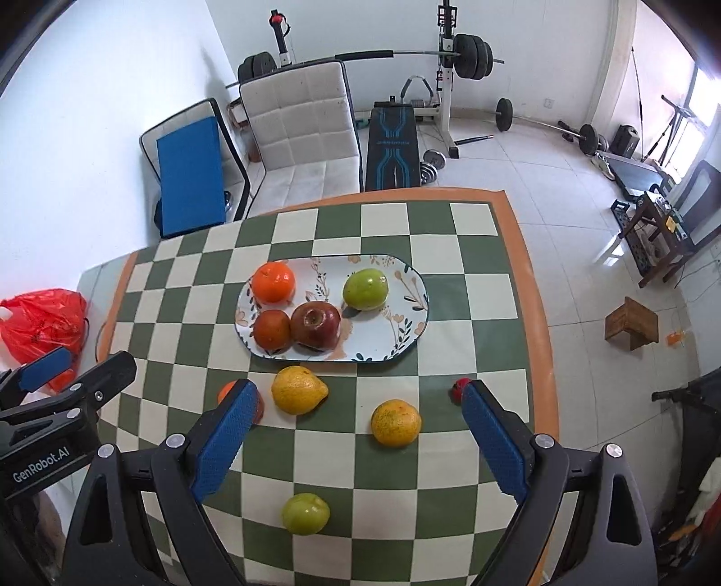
The width of the green apple near (366, 287) is 5.8 centimeters.
The width of the red apple near (314, 320) is 6.0 centimeters.
The green apple near (366, 287) appears at a camera distance of 35.2 centimeters.
Of the pair the floral plate and the lemon near (296, 389), the one farther out is the floral plate.
